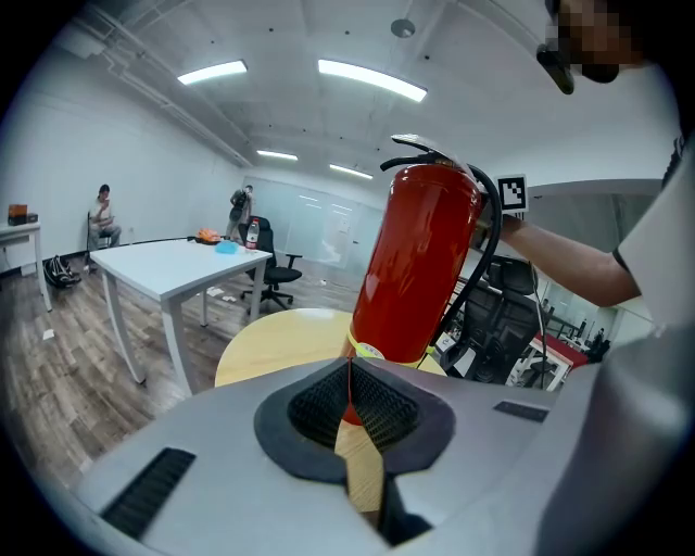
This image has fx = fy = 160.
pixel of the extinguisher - [418, 261]
